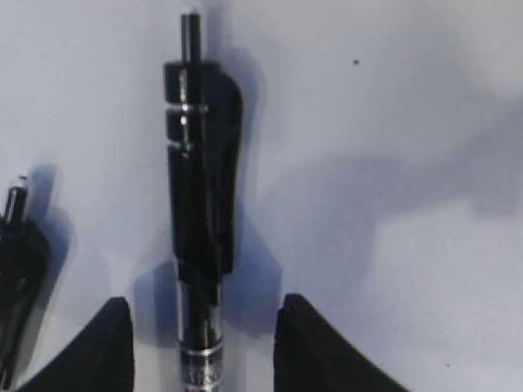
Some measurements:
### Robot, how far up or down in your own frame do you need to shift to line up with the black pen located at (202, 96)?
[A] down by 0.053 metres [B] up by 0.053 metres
B

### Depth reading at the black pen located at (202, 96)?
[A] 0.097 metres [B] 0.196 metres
A

